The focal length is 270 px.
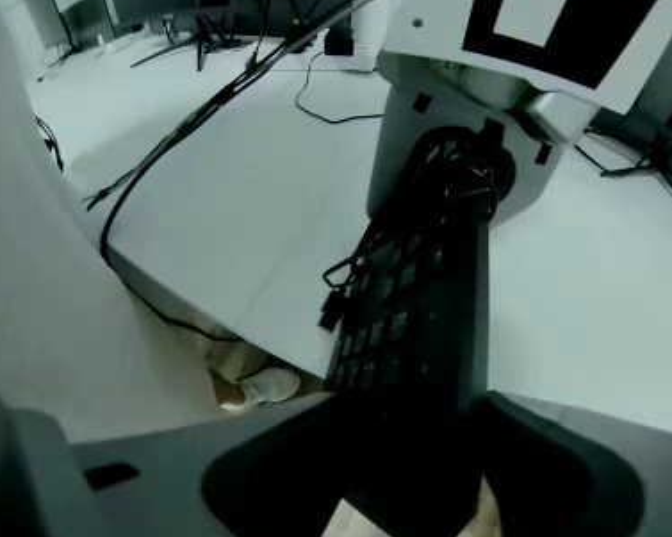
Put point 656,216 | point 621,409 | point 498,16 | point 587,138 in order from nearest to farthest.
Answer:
point 498,16
point 621,409
point 656,216
point 587,138

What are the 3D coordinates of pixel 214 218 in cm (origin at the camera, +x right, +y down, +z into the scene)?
(-12.9, -5.1, 28.5)

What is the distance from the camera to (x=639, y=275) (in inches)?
7.74

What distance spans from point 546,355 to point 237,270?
290mm

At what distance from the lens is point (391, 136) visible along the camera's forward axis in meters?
0.139

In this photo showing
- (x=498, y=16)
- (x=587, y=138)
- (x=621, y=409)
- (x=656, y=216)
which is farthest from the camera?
(x=587, y=138)

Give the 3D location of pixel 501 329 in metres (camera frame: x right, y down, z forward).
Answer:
(0.141, 0.055, 0.200)

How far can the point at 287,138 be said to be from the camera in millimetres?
344

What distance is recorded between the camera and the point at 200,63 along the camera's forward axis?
0.496 m

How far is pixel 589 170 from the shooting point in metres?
0.291

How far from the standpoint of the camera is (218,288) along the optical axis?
0.247 m

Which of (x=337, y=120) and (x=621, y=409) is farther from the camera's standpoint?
(x=337, y=120)

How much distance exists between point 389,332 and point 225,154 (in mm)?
323

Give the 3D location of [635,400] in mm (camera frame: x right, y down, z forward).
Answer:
(274, 137, 138)

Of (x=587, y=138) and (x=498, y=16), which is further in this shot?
(x=587, y=138)

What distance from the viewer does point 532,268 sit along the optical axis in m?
0.223

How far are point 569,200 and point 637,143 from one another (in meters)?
0.334

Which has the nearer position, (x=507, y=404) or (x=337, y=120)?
(x=507, y=404)

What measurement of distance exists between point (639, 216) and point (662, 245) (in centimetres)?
6.0

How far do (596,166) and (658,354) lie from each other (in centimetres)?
32.9

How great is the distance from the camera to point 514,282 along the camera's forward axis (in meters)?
0.218

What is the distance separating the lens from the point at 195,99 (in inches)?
16.71

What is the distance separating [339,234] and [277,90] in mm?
326
